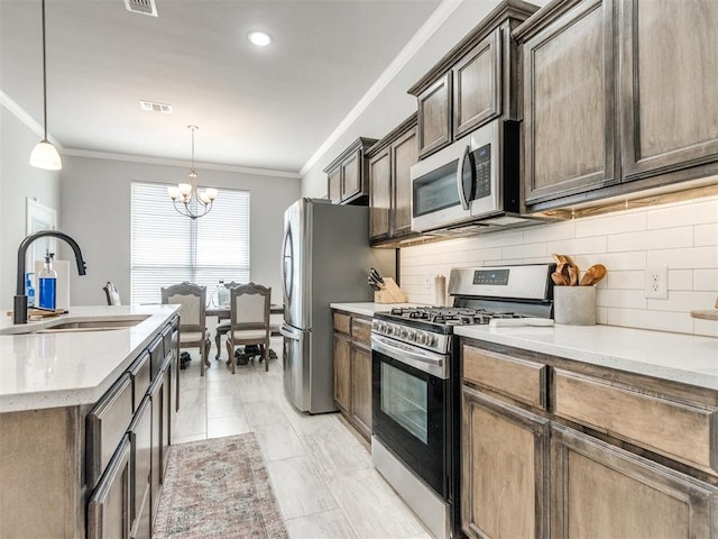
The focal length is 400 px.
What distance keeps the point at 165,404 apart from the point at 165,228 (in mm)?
4790

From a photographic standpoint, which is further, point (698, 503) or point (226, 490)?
point (226, 490)

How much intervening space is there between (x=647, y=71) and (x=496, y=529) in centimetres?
164

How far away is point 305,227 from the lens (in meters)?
3.28

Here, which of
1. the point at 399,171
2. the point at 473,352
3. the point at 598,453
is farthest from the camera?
the point at 399,171

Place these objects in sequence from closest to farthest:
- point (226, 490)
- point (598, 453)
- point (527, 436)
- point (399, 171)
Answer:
1. point (598, 453)
2. point (527, 436)
3. point (226, 490)
4. point (399, 171)

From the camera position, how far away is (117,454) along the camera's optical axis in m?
1.04

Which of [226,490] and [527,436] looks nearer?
[527,436]

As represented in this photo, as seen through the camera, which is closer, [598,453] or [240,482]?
[598,453]

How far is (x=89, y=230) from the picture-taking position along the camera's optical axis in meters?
5.80

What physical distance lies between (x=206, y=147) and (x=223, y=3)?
3148 mm

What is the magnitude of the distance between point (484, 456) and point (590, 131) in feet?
4.20

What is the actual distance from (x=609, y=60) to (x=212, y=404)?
3559 mm

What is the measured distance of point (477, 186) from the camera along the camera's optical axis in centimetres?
193

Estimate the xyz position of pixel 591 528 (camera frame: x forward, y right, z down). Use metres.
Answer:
(1.10, 0.64, 0.71)

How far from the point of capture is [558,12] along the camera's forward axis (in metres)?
1.58

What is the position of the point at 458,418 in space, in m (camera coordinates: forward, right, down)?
(1.65, 0.41, 0.62)

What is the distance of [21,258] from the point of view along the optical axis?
172 cm

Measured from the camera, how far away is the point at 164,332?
2.03m

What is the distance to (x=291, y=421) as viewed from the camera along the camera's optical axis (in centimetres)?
308

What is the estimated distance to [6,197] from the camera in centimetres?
413

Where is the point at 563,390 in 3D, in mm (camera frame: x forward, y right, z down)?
(1193, 616, 363)

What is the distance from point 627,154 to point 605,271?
56cm
